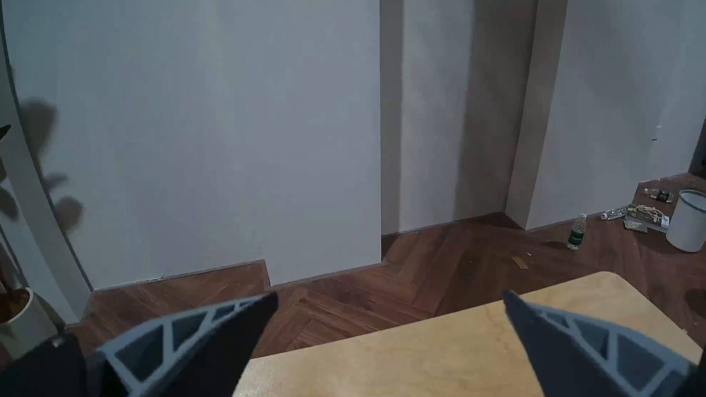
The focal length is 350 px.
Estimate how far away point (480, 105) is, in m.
1.579
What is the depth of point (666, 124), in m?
2.139
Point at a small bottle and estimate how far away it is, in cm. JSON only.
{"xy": [576, 235], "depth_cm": 160.9}
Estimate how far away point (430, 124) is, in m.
1.540
